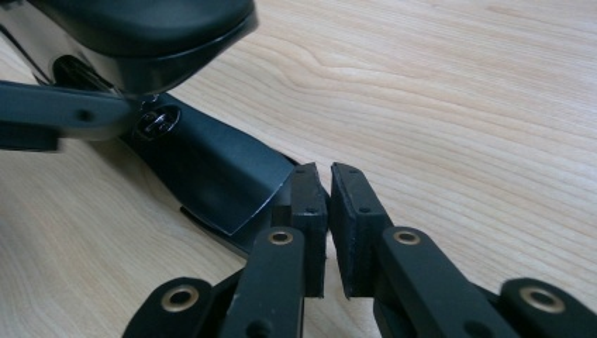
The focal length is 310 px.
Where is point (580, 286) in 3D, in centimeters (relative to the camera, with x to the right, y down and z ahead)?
(10.2, 4.2, 11.0)

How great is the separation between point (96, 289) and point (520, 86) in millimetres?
236

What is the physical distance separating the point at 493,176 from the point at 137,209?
6.79 inches

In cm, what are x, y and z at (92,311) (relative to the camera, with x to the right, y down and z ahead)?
(-8.6, 6.0, 12.7)

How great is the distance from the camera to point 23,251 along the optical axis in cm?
14.9

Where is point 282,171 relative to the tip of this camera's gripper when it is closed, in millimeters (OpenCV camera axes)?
(-16, -8, 27)

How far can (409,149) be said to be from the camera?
15.3 centimetres

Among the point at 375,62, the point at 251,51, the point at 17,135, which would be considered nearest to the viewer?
the point at 17,135

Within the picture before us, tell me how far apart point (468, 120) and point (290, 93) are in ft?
0.33

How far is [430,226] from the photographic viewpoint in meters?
0.13

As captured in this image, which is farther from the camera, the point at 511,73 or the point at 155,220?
the point at 511,73

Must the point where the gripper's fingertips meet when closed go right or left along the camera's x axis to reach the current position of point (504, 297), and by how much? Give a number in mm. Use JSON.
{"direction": "right", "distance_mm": 25}

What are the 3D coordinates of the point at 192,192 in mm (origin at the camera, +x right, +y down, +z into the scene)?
(-51, 11, 147)

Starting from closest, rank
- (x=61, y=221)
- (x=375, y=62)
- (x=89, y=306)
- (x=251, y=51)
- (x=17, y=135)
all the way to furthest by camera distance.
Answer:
(x=17, y=135) < (x=89, y=306) < (x=61, y=221) < (x=375, y=62) < (x=251, y=51)

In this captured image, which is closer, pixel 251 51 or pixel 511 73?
pixel 511 73

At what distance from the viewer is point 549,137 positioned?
0.15m

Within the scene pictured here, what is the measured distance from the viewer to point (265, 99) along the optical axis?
18.9 cm

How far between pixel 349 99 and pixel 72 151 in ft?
0.56

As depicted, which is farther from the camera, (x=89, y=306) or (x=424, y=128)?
(x=424, y=128)

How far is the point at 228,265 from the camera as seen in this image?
130 millimetres

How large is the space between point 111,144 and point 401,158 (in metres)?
0.17

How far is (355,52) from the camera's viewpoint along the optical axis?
0.20 m

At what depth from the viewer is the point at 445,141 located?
0.503 ft

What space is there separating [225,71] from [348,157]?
0.11 metres

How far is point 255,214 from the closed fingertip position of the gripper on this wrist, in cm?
3.1

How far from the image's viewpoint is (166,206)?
0.15 meters

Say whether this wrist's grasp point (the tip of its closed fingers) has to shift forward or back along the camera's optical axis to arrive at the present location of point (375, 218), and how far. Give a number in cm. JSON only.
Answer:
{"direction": "back", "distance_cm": 4.3}
